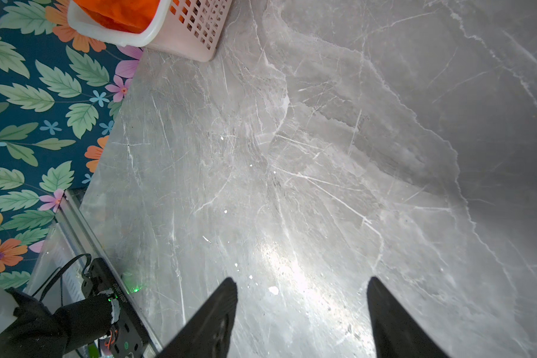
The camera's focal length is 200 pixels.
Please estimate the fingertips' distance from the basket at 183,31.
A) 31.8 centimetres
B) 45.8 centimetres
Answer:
A)
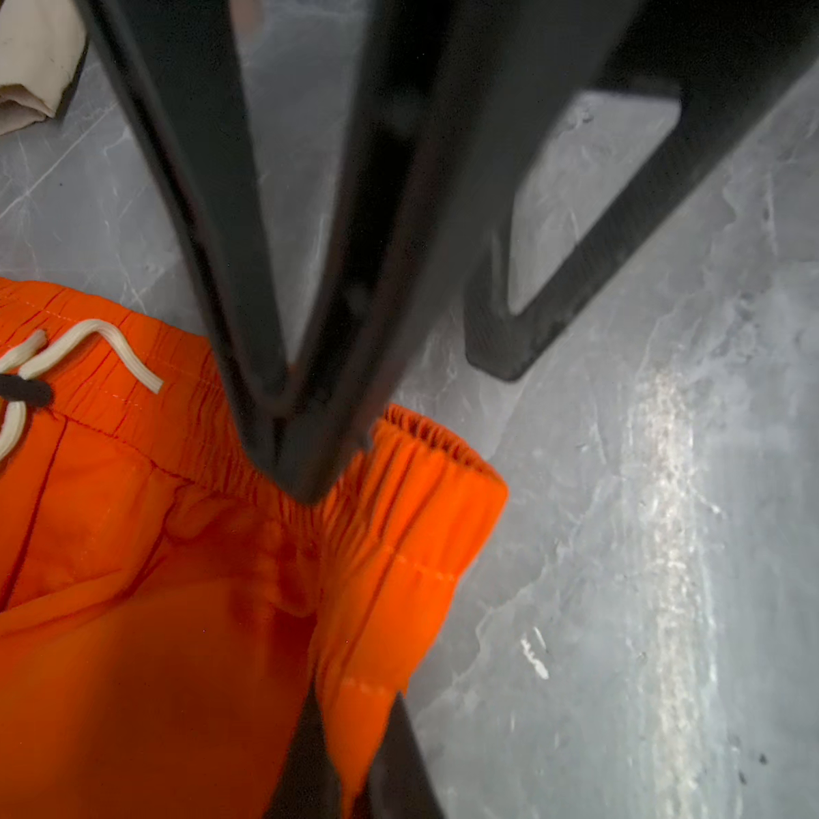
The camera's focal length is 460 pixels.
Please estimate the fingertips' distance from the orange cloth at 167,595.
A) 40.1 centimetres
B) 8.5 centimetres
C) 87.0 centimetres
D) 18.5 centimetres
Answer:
B)
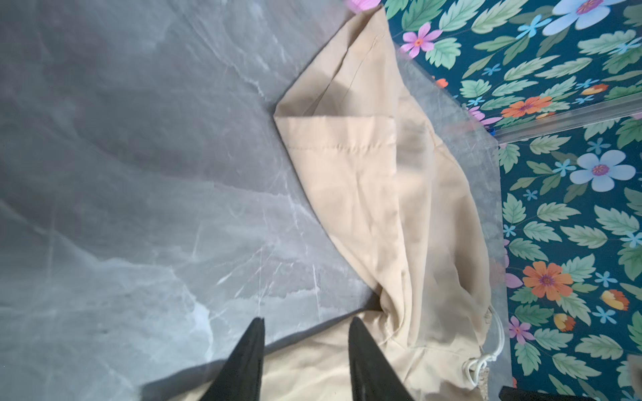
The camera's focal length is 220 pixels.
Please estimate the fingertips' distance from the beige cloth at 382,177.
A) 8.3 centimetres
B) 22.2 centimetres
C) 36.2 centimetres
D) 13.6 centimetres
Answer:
D)
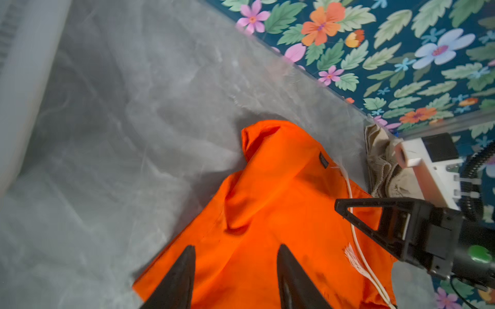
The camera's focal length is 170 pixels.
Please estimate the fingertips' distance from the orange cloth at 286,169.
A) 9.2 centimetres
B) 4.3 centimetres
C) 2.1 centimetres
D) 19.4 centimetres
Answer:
D)
